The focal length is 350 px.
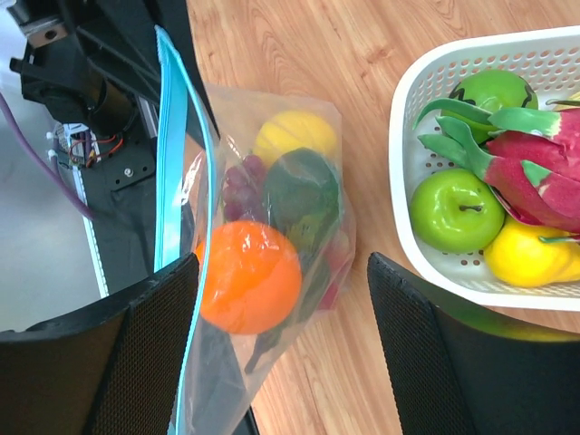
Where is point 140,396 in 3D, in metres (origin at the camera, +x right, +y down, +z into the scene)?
(-0.038, 0.047, 0.090)

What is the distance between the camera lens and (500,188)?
0.920 feet

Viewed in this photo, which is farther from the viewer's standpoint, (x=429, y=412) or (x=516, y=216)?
(x=516, y=216)

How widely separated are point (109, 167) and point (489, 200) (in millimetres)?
439

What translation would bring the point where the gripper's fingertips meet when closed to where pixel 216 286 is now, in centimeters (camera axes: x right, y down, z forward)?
(-3.9, 2.0, 5.0)

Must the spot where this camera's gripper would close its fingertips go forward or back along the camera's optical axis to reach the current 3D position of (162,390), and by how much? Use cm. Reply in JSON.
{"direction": "back", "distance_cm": 4.4}

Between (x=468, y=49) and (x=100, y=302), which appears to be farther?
(x=468, y=49)

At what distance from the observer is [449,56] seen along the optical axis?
32.5 cm

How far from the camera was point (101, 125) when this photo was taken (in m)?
0.426

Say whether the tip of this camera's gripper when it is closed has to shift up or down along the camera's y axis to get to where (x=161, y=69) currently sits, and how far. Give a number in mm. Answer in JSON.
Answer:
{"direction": "up", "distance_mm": 85}

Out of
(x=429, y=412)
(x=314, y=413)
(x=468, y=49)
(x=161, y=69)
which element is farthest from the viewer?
(x=314, y=413)

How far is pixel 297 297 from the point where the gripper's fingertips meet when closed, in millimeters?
98

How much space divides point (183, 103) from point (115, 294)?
100mm

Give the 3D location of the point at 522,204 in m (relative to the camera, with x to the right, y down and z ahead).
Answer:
(0.183, -0.009, 0.268)

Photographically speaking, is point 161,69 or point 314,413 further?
point 314,413

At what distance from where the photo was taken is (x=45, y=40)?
0.557ft

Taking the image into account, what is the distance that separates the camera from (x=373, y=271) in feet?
0.465

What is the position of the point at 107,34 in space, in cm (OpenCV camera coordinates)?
(-8.4, -8.5, 16.4)

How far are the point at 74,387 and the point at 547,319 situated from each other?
0.408m

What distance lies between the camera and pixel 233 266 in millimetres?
204

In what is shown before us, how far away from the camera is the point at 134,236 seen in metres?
0.434

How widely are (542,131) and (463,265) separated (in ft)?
0.532

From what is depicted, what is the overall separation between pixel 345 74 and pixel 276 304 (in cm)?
32.0

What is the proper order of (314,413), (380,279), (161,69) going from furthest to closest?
(314,413) → (161,69) → (380,279)

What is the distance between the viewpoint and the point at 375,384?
0.356 meters

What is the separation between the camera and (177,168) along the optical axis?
172mm

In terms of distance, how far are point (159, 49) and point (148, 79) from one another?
29mm
